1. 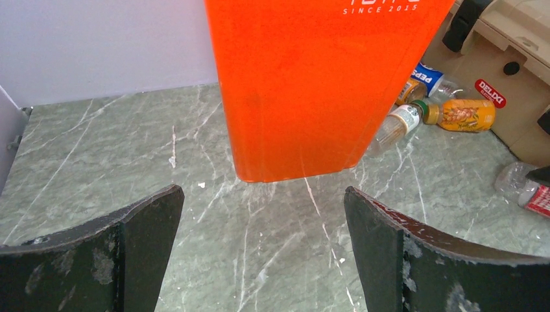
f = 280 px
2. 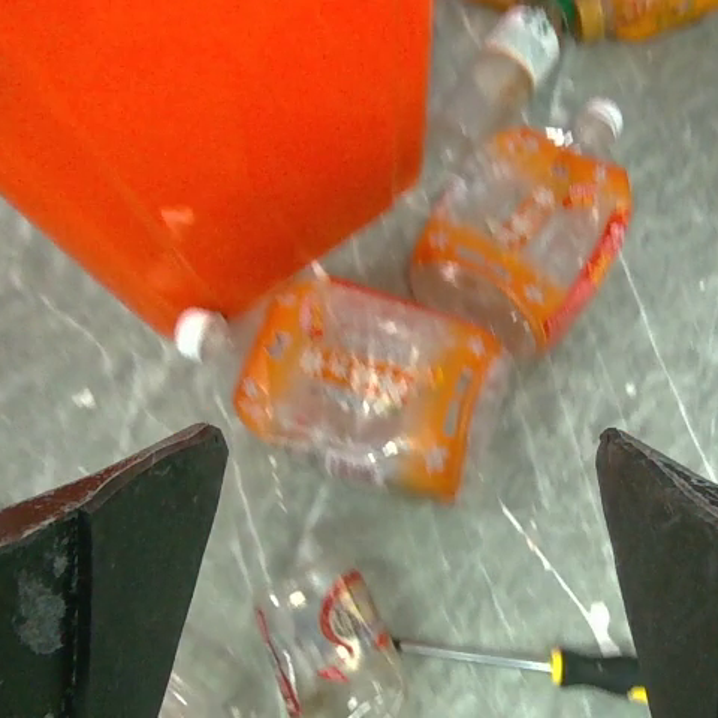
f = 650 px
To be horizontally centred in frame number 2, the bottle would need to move left.
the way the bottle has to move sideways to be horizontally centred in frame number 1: left.
